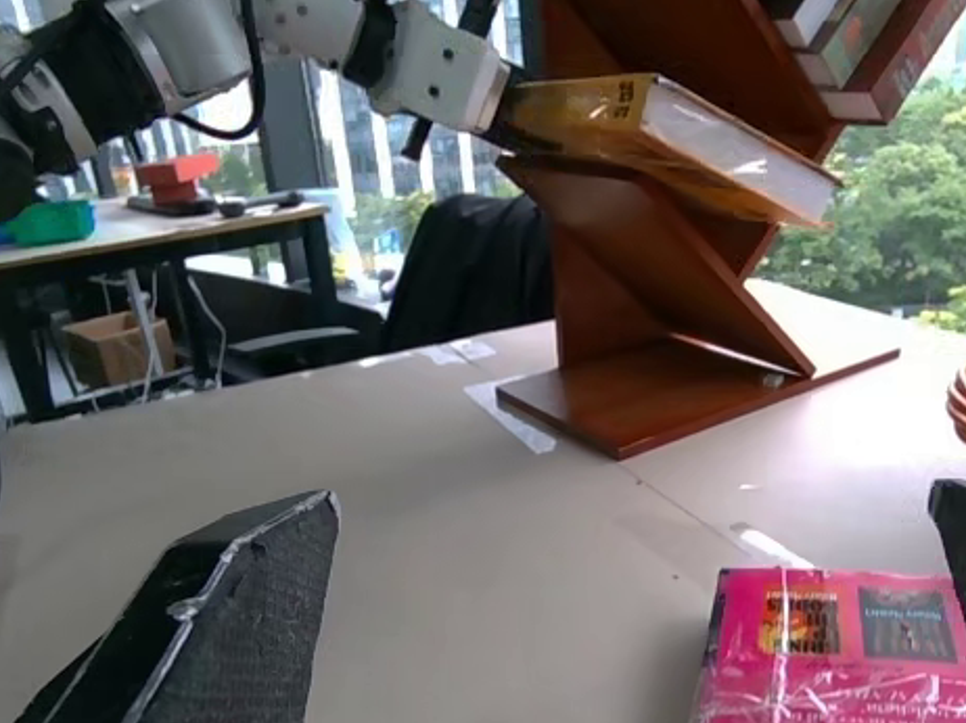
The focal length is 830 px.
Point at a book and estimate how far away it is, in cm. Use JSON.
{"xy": [676, 130], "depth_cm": 43.0}
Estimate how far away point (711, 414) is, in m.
0.58
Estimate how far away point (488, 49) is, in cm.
46.1
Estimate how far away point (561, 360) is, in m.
0.71
